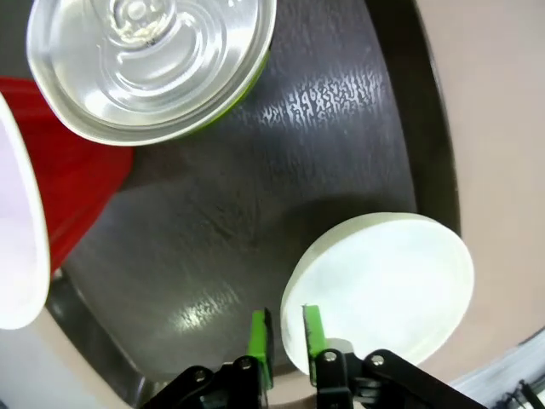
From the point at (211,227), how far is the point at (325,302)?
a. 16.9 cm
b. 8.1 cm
b
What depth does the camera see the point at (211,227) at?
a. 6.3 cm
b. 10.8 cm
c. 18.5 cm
c
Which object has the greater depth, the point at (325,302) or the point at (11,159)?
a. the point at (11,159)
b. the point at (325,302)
b
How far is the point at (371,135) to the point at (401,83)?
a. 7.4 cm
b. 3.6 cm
b
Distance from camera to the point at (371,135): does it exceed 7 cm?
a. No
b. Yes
b
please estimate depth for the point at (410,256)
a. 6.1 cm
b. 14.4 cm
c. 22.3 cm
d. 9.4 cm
b
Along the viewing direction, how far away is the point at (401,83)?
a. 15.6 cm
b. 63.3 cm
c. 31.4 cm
a
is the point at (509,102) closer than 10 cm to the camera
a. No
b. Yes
a
